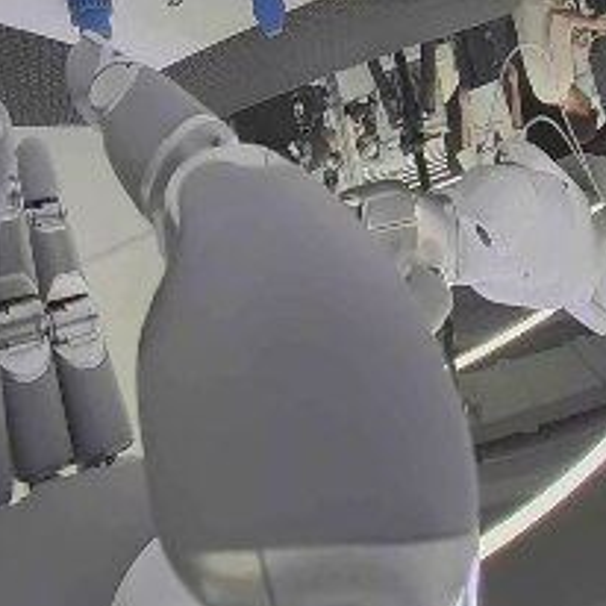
Taking depth into account, the spot at pixel (277, 127) and the spot at pixel (177, 39) are 187 centimetres apart.
Taking depth into account, the spot at pixel (183, 57) and the spot at pixel (222, 36) are 4 centimetres apart.
Taking depth into account, the spot at pixel (239, 66) and the spot at pixel (213, 80) are 5 centimetres apart.
Along the camera's viewing axis, the spot at pixel (248, 75) is 47 centimetres out.
The distance between the lens and the spot at pixel (183, 57) is 30 centimetres.
In this photo, of the spot at pixel (277, 127) and the spot at pixel (177, 39), the more distant one is the spot at pixel (277, 127).
The spot at pixel (222, 36) lies at roughly 29 centimetres from the camera.
